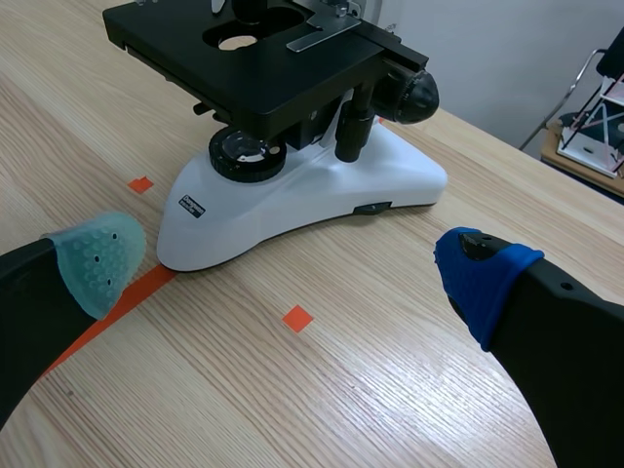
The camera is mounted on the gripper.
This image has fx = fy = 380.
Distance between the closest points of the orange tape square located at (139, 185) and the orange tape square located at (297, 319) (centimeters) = 19.7
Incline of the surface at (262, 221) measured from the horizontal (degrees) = 85
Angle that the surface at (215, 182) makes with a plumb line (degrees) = 61
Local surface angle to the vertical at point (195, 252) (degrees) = 22
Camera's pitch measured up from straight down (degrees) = 38
